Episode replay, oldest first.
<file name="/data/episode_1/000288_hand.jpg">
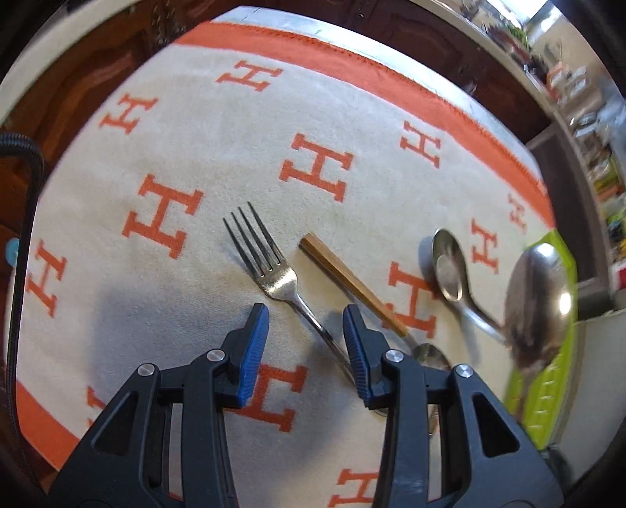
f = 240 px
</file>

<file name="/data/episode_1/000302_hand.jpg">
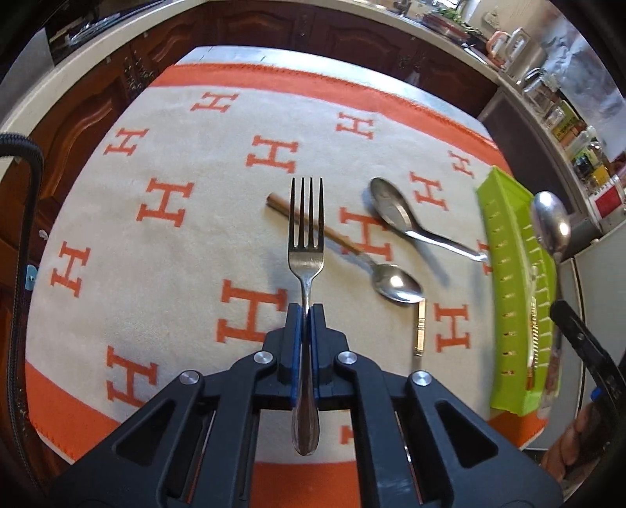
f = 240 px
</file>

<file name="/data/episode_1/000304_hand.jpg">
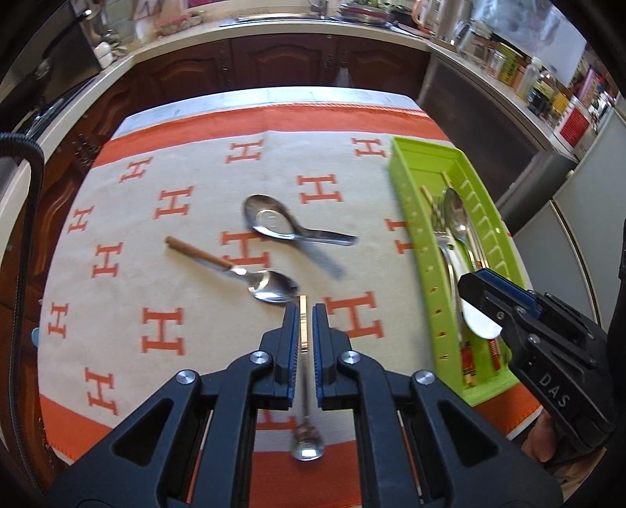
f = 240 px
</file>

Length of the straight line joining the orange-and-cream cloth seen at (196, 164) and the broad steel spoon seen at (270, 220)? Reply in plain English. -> 0.149 m or so.
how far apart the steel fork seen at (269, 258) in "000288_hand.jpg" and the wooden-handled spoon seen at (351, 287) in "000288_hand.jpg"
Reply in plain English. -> About 0.050 m apart.
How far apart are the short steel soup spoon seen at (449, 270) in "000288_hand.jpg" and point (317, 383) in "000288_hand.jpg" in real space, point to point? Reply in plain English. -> That's roughly 0.120 m.
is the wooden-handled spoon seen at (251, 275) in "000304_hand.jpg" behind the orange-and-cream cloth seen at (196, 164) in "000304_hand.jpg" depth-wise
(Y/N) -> N
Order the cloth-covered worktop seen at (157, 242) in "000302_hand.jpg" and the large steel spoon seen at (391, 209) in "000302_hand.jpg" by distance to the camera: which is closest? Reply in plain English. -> The cloth-covered worktop.
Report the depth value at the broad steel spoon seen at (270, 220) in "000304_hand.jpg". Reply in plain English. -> Its depth is about 0.240 m.
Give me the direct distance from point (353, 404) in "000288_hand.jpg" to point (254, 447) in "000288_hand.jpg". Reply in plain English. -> It comes to 0.066 m.
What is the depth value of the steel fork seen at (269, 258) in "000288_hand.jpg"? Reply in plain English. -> That's 0.134 m.
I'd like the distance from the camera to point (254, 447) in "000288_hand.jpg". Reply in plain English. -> Close to 0.100 m.
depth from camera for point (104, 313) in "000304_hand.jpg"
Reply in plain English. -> It's 0.180 m away.
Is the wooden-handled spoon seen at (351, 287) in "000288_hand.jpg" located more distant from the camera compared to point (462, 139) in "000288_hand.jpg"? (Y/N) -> N
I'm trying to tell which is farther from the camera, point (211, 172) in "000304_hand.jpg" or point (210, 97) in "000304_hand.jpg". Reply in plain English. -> Point (210, 97) in "000304_hand.jpg" is further.
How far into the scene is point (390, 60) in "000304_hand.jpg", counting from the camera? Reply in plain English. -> 0.686 m.
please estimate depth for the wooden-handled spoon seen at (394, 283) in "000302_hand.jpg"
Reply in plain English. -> The depth is 0.182 m.
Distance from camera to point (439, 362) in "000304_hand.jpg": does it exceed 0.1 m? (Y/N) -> Y
